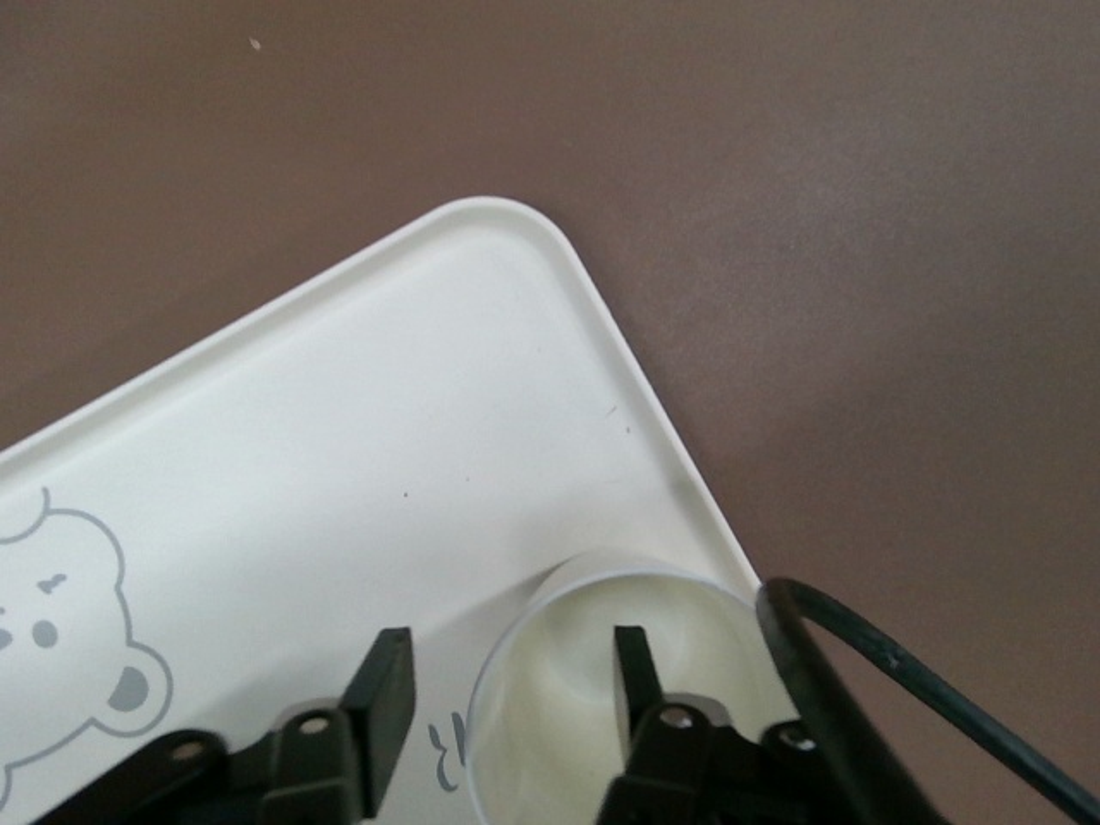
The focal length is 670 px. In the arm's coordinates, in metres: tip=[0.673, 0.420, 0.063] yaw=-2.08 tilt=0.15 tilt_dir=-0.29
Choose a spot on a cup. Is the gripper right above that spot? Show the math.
Cup: pixel (568, 722)
Going straight down, the gripper lands at: (524, 606)
Offset right in the image ~ 0.012 m
Offset up in the image ~ -0.040 m
Image right, in the arm's axes = (cos(yaw), sin(yaw)) = (cos(-2.08), sin(-2.08)) = (-0.487, -0.873)
Image up, in the arm's axes = (-sin(yaw), cos(yaw)) = (0.873, -0.487)
Move = offset right * image right + offset up * image up = 0.012 * (-0.487, -0.873) + (-0.040) * (0.873, -0.487) = (-0.041, 0.009) m
New position = tip + move = (0.673, 0.420) + (-0.041, 0.009) = (0.632, 0.429) m
Length of the move = sqrt((-0.041)**2 + 0.009**2) = 0.042 m
Lined up (within 0.02 m)? 0.042 >= 0.02, so no
